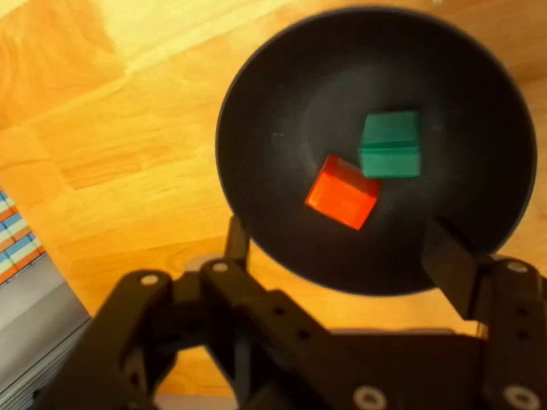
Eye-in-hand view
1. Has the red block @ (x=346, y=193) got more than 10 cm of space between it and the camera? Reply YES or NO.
YES
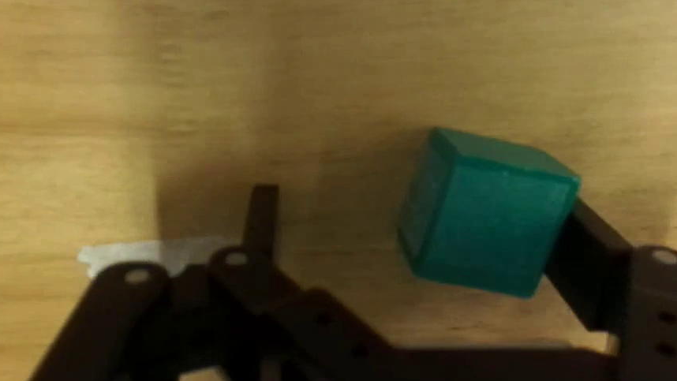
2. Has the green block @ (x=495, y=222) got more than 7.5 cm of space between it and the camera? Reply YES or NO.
YES
